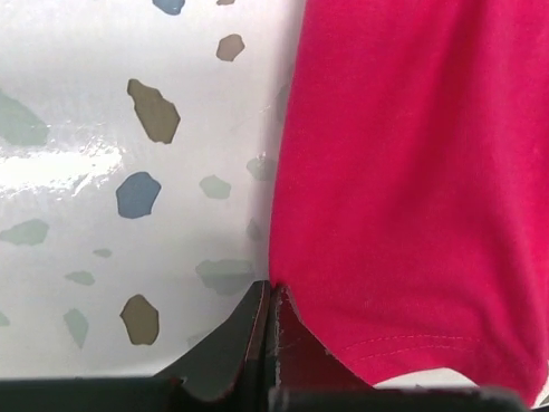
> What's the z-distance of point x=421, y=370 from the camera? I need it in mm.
roughly 172 mm
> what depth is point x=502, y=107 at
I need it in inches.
roughly 5.4 in
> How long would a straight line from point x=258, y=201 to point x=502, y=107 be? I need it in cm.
roughly 8.5 cm
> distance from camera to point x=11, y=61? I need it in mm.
roughly 116 mm
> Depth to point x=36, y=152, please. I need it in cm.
roughly 12.5 cm
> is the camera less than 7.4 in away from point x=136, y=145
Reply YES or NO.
YES
